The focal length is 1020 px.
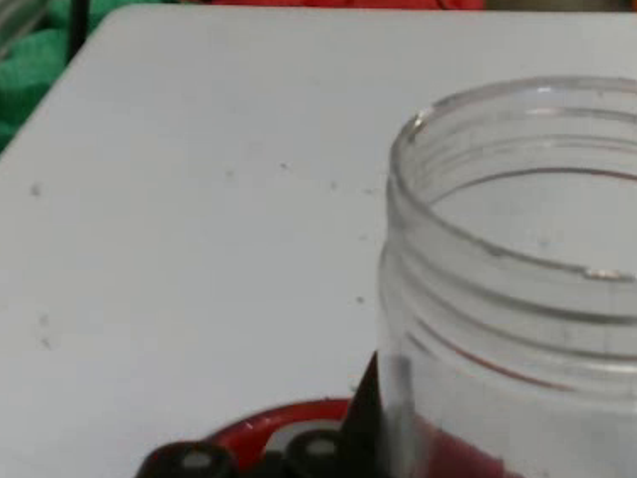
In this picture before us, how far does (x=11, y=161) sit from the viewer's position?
2.241 ft

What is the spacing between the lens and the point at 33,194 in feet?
2.138

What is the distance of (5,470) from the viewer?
46.9 cm

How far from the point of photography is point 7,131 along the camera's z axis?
90.6cm

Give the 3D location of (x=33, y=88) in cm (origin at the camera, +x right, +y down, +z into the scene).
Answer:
(-24.7, -13.0, 89.5)

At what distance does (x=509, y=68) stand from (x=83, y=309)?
0.374 metres

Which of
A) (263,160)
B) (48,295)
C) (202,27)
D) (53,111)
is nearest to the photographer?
(48,295)

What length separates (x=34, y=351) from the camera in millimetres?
532

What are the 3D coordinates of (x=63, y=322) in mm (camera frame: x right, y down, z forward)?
(-135, 44, 550)

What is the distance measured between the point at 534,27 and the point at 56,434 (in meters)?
0.513

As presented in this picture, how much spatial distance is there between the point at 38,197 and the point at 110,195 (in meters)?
0.045

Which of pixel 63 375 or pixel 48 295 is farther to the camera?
pixel 48 295

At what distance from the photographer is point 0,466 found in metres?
0.471

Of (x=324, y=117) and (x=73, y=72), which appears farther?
(x=73, y=72)

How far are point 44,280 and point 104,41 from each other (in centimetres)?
31.0

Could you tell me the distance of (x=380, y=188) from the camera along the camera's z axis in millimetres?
637

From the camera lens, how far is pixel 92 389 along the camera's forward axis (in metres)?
0.509
